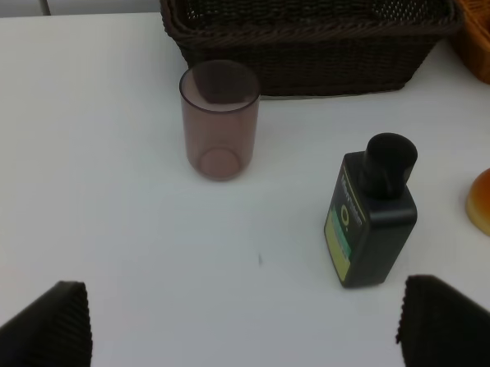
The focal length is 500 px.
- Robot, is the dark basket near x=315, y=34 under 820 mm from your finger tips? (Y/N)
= Y
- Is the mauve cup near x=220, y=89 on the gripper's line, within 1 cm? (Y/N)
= N
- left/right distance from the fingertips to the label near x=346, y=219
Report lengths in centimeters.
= 8.4 to the right
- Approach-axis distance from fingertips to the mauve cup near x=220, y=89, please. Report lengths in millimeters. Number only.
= 330
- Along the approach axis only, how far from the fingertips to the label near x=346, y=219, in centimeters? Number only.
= 22.7
